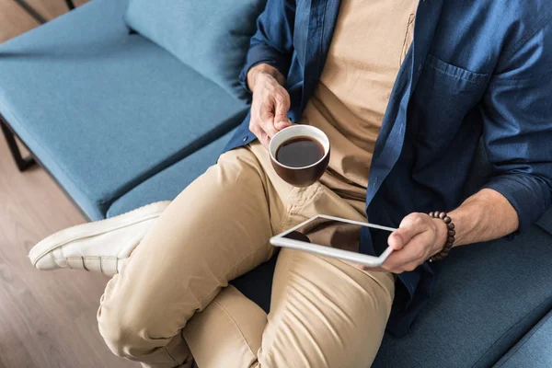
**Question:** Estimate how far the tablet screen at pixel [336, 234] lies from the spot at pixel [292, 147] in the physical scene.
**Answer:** Approximately 145 millimeters.

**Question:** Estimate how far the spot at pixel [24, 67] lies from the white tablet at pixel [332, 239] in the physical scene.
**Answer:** Approximately 881 millimeters.

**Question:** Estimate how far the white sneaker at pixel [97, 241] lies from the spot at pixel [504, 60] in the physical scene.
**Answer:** Approximately 700 millimeters.

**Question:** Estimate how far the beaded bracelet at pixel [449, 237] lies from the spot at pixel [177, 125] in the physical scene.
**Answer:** Approximately 638 millimeters.

